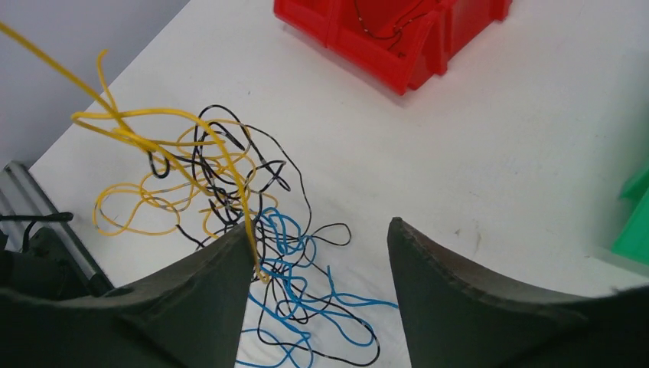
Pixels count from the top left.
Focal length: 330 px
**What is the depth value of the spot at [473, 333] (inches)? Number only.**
2.6

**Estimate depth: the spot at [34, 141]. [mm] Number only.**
556

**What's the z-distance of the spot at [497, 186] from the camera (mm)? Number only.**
272

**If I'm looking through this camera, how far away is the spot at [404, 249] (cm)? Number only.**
12.2

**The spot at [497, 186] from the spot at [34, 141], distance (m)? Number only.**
0.701

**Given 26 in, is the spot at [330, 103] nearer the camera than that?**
Yes

